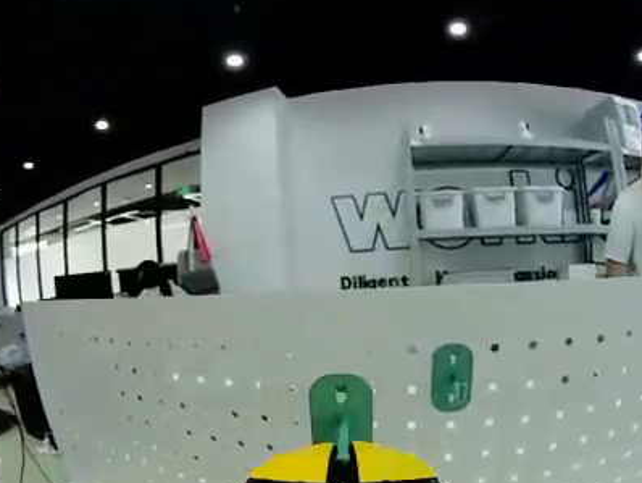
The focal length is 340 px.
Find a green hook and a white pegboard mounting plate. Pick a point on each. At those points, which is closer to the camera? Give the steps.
Green hook: at (341, 407), depth: about 12.4 cm
White pegboard mounting plate: at (142, 372), depth: about 25.0 cm
Compare the depths: 12.4 < 25.0
Answer: green hook
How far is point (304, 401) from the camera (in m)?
0.220
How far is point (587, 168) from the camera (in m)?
2.196
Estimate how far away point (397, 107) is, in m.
2.508
